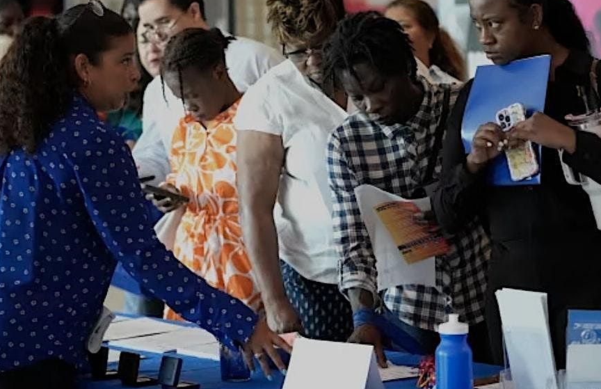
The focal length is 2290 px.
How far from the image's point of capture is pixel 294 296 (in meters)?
5.59

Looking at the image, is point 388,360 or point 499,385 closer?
point 499,385

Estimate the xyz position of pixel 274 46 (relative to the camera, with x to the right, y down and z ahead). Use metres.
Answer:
(-0.16, -0.92, 14.20)

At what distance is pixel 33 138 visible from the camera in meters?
4.19

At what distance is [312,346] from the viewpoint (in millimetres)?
4034

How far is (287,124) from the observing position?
209 inches

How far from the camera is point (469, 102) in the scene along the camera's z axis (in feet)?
14.5

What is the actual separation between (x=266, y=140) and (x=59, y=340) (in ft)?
3.90

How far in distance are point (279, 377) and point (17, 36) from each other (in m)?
0.84

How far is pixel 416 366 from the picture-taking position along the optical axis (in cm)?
463

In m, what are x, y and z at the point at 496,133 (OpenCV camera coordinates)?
(0.36, -0.11, 4.15)

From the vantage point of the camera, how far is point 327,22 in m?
5.25

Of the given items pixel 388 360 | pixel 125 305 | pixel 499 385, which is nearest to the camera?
pixel 499 385

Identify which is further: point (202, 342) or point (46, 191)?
point (202, 342)

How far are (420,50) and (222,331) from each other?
3.80 m

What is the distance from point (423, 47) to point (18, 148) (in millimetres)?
3991

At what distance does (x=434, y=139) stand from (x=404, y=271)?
12.7 inches

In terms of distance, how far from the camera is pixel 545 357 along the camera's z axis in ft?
12.4

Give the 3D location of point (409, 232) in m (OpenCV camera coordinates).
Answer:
(0.22, 0.08, 4.66)

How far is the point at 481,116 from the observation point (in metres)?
4.32

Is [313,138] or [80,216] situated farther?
[313,138]

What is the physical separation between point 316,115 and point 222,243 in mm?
725

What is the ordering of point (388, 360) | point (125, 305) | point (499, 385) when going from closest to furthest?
1. point (499, 385)
2. point (388, 360)
3. point (125, 305)
